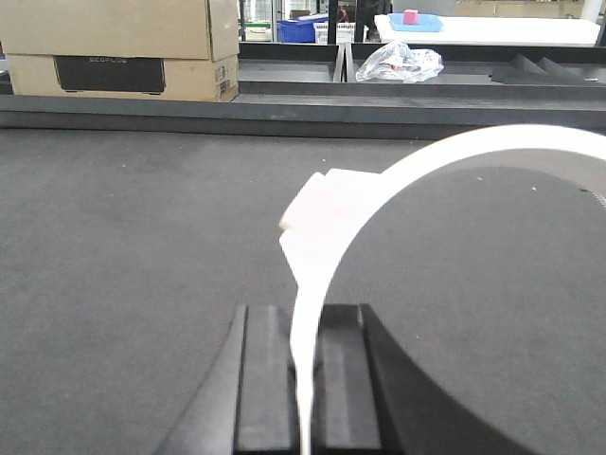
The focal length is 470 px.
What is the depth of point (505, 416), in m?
0.421
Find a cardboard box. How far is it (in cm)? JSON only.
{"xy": [36, 75], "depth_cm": 109.5}
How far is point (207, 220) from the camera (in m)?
0.733
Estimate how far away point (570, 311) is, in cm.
55.0
